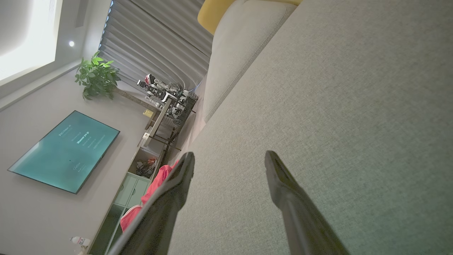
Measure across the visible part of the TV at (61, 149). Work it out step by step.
Actual size ≈ 70.5 cm
Edges: (44, 137), (92, 170)
Apparent size = √((92 - 44)² + (170 - 137)²) = 58 px
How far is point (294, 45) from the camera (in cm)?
28.1
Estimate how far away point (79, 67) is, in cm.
306.5
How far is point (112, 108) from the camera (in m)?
2.961
